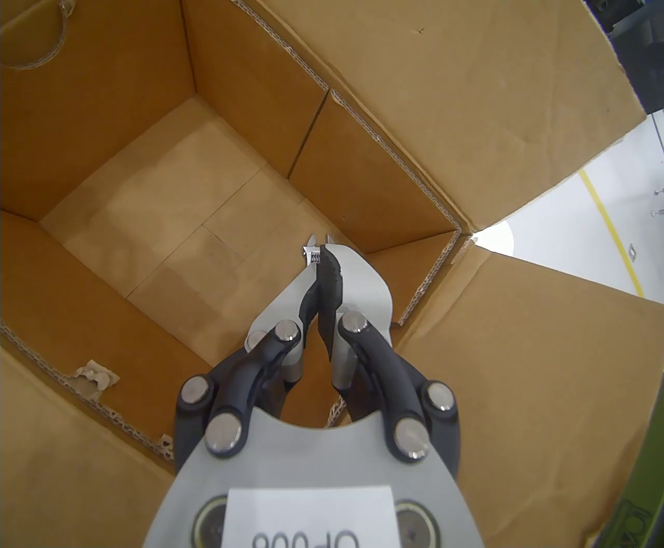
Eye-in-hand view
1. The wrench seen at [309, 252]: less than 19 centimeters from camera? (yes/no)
No
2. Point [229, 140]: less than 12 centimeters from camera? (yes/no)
No
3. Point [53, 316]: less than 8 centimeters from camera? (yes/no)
No
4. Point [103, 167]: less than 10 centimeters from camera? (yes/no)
No
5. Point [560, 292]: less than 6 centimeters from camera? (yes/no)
No
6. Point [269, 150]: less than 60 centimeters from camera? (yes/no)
Yes
